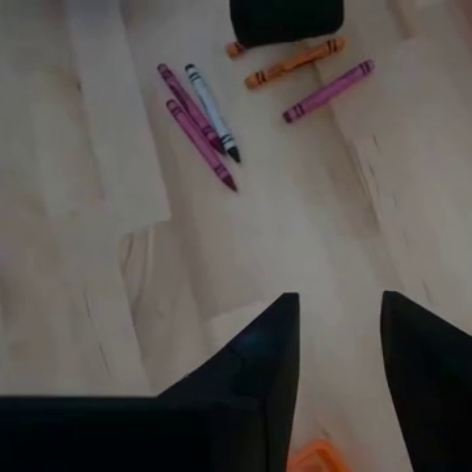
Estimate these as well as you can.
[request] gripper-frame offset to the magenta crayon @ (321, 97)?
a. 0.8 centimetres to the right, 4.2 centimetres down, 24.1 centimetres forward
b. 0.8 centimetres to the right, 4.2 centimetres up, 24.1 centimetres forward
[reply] b.
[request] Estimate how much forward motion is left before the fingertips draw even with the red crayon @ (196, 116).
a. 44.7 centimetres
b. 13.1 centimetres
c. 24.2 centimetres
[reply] c.
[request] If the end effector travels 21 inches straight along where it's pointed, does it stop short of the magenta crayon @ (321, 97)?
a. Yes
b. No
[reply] b.
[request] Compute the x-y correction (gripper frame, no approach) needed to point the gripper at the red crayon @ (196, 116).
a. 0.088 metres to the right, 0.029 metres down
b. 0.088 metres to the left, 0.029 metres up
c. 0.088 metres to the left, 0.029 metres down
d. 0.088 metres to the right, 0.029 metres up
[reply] b.
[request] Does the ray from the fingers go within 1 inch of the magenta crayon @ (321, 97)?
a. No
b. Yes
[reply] a.
